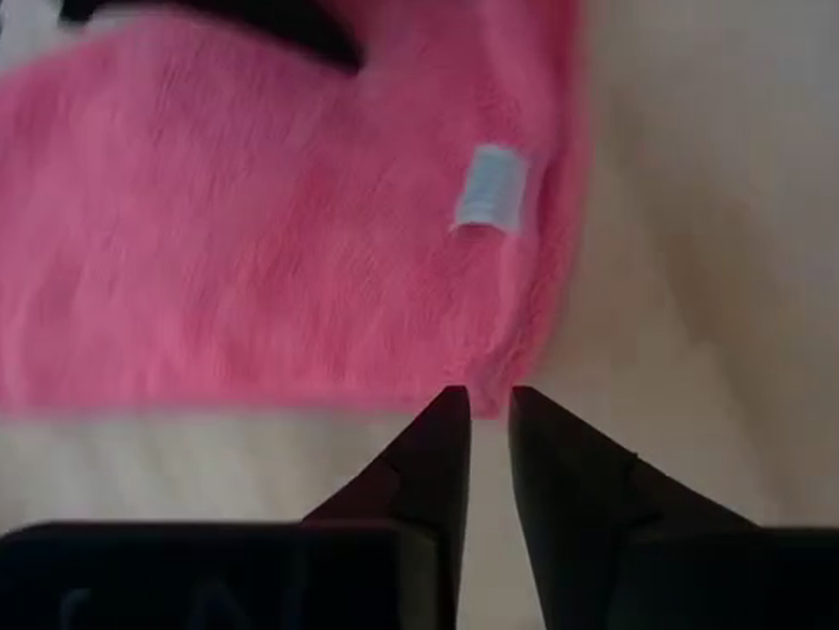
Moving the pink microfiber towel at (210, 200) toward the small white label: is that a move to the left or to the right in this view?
right

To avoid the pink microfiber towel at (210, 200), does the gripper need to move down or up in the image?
down

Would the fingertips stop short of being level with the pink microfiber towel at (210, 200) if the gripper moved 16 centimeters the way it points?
no

